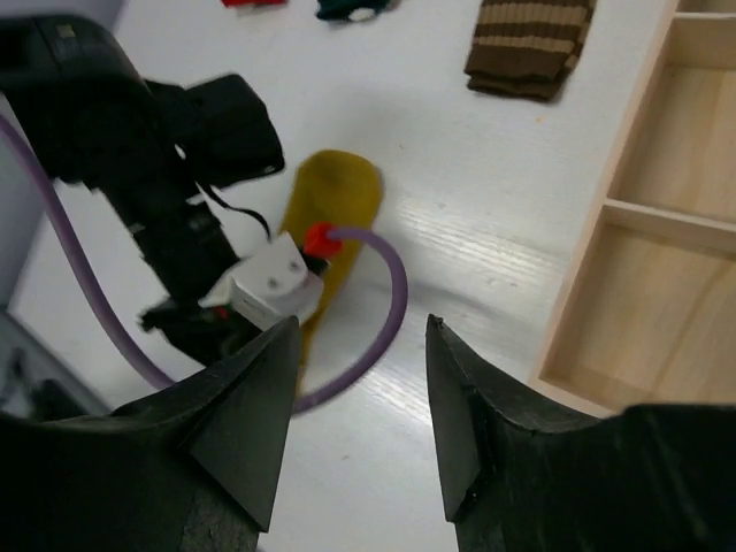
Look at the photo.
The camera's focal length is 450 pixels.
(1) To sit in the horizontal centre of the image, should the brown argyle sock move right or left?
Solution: Left
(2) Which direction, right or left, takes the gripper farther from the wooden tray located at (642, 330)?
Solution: Left
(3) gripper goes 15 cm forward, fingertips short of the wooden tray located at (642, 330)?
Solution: No
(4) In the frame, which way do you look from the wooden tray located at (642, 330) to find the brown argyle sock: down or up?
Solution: Up
